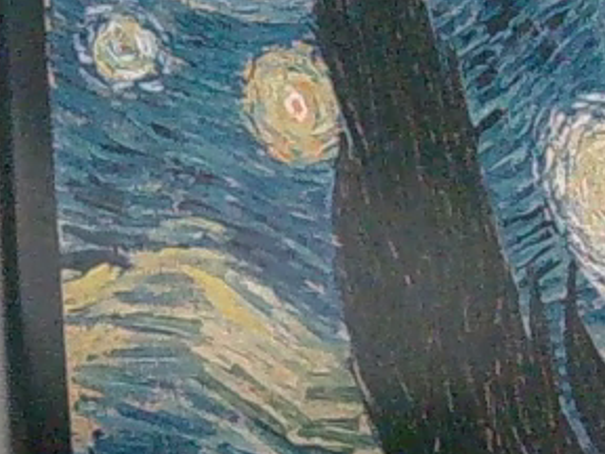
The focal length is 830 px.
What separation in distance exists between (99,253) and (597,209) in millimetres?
71

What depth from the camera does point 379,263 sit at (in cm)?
9.8

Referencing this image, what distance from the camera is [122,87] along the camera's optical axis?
8.9 centimetres

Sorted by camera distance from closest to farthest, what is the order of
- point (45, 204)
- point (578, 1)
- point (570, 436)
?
point (45, 204), point (570, 436), point (578, 1)

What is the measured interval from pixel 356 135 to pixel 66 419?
48 mm

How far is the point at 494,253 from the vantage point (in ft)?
0.350

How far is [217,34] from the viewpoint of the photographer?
97 mm

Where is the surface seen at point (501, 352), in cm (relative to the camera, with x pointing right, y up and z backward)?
(2.4, -1.6, -10.3)

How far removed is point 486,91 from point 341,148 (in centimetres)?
2.6

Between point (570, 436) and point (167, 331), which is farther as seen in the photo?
point (570, 436)

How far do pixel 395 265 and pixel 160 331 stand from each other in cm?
3.1

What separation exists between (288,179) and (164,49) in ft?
0.066

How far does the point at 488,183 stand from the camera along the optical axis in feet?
0.359

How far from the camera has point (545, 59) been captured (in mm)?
121

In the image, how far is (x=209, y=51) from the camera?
3.77 inches

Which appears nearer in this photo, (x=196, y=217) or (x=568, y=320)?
(x=196, y=217)

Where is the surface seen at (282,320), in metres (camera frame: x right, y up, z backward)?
(-0.002, -0.010, -0.090)

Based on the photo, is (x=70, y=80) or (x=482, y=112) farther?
(x=482, y=112)

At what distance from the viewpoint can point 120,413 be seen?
0.260 ft

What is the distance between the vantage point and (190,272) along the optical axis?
0.285ft

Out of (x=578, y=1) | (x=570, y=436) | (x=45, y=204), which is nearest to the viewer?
(x=45, y=204)

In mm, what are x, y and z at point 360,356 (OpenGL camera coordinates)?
(6, -15, -94)
